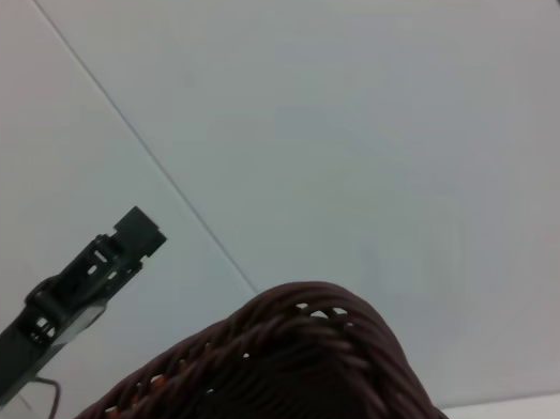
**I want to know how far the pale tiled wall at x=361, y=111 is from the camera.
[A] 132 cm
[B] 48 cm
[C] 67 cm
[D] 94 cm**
[B]

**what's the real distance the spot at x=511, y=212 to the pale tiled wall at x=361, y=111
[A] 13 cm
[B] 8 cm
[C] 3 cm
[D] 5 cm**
[A]

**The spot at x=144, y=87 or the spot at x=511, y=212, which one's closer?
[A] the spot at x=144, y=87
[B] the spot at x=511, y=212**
[B]

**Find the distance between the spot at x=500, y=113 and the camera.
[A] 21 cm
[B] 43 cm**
[B]

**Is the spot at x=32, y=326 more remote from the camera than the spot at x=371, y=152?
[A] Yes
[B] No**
[B]

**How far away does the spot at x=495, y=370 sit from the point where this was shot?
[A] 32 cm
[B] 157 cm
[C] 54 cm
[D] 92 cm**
[C]

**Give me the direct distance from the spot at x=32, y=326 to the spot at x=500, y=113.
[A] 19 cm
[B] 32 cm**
[B]

